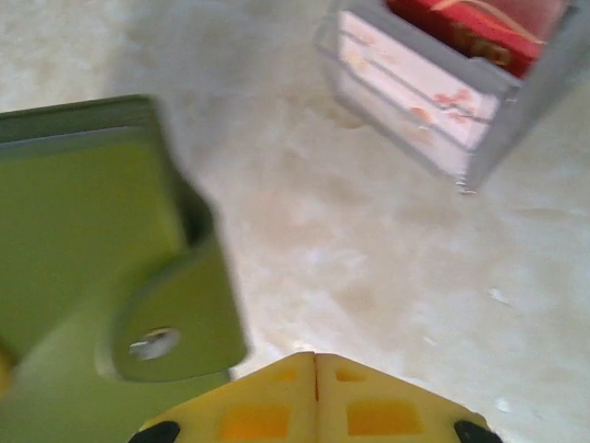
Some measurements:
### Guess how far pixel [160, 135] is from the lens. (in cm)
9.1

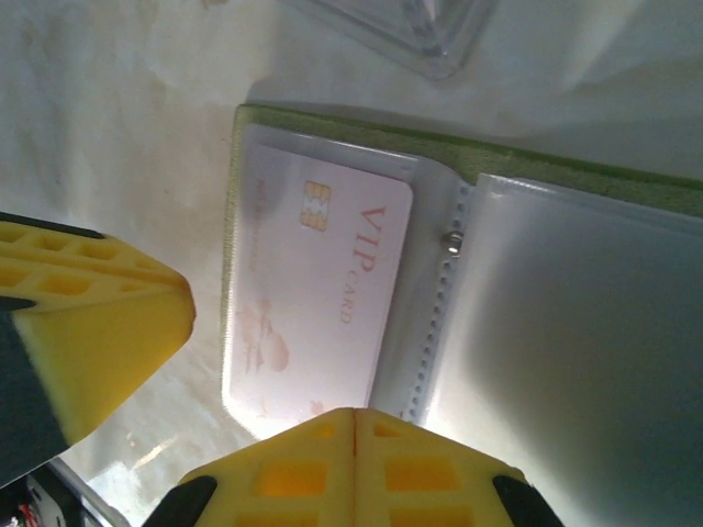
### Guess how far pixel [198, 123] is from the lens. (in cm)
14.7

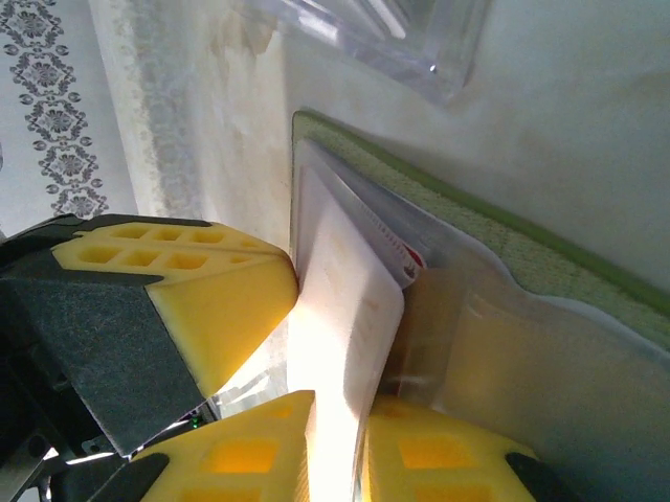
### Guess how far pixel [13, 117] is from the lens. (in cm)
53.6

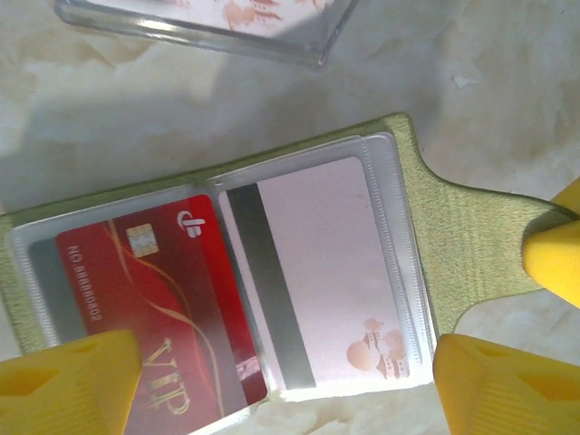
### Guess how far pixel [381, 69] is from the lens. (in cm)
17.1

